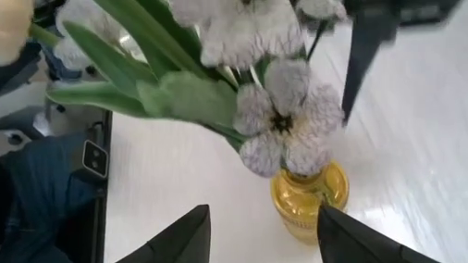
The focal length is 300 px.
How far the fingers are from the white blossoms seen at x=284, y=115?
1.5 inches.
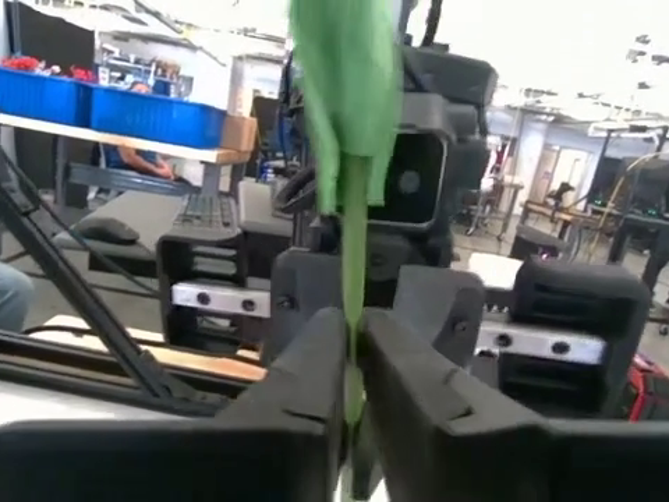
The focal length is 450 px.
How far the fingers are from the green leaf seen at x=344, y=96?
2.1 inches.
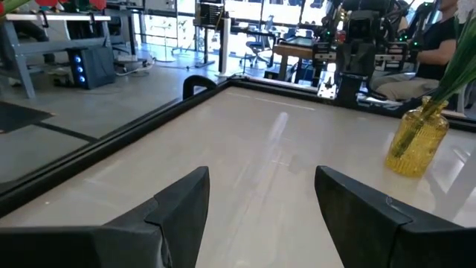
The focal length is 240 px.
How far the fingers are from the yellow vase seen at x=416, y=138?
15.3 inches.
